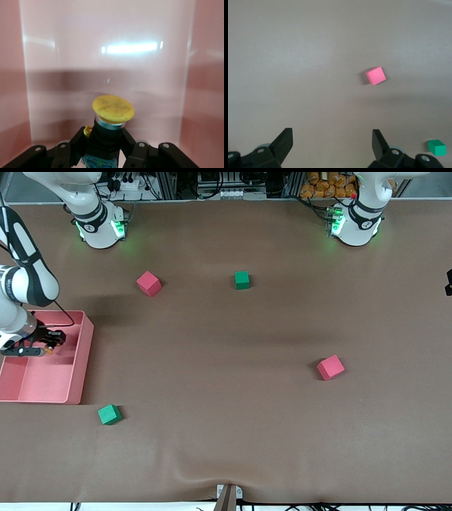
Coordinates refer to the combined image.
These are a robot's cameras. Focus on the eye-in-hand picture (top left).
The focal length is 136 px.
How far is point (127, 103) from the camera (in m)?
0.140
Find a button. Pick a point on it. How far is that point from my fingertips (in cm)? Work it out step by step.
Where the fingertips would meet: pixel (103, 133), depth ≈ 16.4 cm
Button: pixel (112, 115), depth ≈ 12.0 cm
Ahead = object depth - fingertip depth = 12.0 - 16.4 = -4.4 cm
Right of the fingertips ≈ 1.1 cm
Down from the fingertips ≈ -3.2 cm
Total distance = √(ahead² + right² + down²) = √((-4.4)² + 1.1² + (-3.2)²) = 5.6 cm
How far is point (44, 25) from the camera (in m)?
0.171
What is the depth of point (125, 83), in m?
0.183
